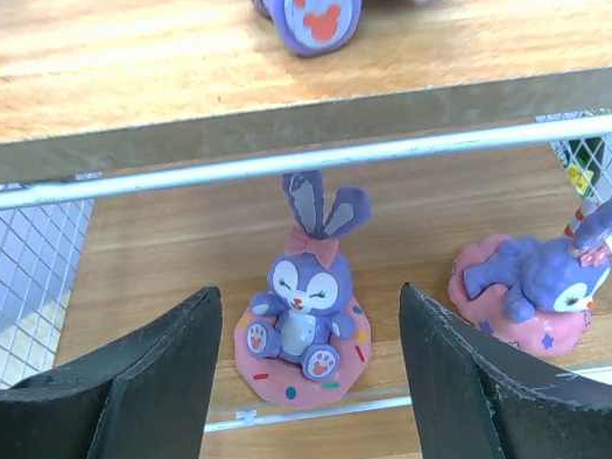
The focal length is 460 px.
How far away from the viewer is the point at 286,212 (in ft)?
0.888

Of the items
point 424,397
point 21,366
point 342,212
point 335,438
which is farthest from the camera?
point 335,438

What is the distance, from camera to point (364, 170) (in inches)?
11.22

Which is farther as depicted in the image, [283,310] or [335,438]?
[335,438]

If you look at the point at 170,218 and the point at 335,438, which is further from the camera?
the point at 335,438

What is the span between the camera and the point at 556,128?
0.252ft

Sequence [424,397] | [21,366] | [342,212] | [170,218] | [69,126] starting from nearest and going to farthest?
[69,126], [424,397], [342,212], [21,366], [170,218]

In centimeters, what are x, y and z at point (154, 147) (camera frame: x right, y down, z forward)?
(-2.4, -1.3, 7.2)

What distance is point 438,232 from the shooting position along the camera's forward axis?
0.251m

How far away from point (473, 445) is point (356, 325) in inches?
4.68

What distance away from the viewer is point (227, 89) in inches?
2.84

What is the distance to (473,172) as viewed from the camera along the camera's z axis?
0.275 meters

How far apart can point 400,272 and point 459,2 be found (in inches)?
6.71

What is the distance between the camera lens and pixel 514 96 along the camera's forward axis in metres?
0.071

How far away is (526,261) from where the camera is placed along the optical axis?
188 mm

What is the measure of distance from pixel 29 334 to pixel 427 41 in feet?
0.747

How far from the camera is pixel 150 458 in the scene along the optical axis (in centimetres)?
8.5

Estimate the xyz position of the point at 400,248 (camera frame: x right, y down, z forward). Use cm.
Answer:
(5.1, 1.0, 24.7)

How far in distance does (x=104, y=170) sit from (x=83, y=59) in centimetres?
2.1

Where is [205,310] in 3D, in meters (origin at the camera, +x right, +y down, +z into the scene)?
(-0.028, 0.022, 0.126)

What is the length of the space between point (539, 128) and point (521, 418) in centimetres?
4.7

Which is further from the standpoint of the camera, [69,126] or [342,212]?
[342,212]

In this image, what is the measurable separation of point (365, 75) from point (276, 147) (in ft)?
0.059
